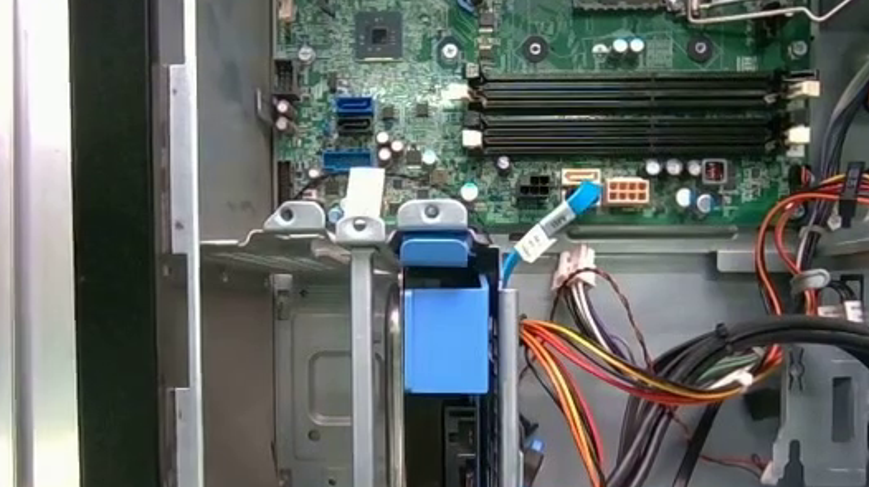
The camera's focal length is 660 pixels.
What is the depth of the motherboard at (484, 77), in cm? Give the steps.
Physical span ~ 23.5 cm
Opposite edges: (275, 77), (805, 77)
Span in pixels = 805 - 275 = 530 px
Distance from the camera = focal length * physical span / span in pixels = 660 * 23.5 / 530 = 29.3 cm
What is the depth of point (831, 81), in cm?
30.0
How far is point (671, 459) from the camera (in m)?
0.314
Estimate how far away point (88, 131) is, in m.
0.148
